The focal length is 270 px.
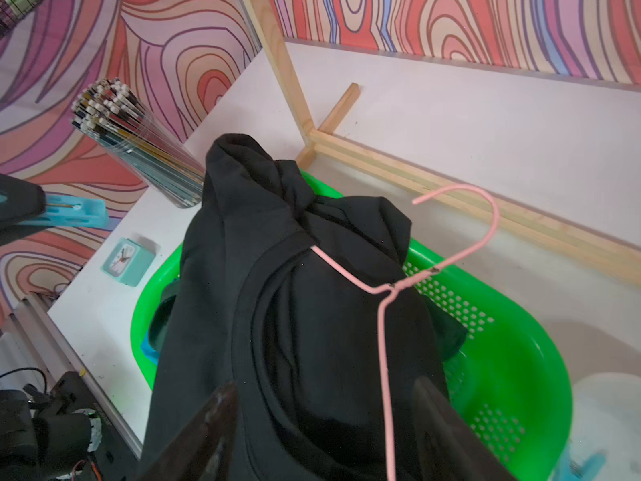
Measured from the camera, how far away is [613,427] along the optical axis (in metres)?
0.240

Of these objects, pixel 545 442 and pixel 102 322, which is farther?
pixel 102 322

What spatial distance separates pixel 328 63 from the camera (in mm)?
567

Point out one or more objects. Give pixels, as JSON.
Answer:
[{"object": "pink hanger", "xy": [410, 281]}]

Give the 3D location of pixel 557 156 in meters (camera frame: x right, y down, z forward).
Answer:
(0.322, -0.106, 0.357)

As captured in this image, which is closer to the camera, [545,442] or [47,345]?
[545,442]

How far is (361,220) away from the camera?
0.861 ft

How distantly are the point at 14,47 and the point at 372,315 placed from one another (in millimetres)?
607

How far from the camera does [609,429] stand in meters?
0.240

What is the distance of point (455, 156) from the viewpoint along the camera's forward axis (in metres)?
0.398

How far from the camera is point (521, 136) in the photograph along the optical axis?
38.3cm

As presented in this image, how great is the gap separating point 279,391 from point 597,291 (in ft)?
1.150

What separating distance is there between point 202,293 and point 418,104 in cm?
43.5

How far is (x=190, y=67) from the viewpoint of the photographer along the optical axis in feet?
1.959

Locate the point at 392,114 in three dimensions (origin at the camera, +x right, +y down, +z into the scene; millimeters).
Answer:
(125, -203, 463)

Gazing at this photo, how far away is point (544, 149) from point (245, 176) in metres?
0.402

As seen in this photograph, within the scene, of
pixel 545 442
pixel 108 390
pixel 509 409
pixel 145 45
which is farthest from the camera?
pixel 145 45

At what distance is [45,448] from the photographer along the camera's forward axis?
12.29 inches
